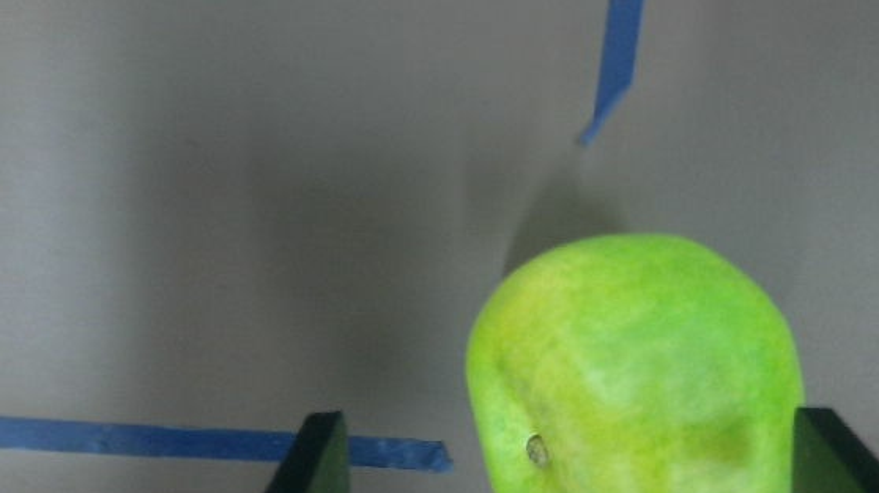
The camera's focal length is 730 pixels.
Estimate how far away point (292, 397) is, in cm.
21.7
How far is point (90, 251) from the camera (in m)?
0.203
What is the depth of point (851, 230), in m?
0.225
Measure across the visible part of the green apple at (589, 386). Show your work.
True size ~ 7.8 cm
Endpoints: (468, 386), (801, 386)
Size in pixels = 801 - 468 = 333 px
